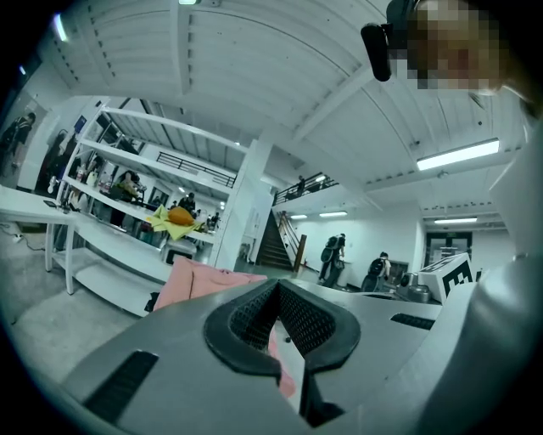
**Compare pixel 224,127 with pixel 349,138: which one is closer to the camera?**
Pixel 349,138.

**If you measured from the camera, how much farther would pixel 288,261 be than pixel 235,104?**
~2.51 m.

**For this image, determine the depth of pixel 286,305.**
~0.09 m.

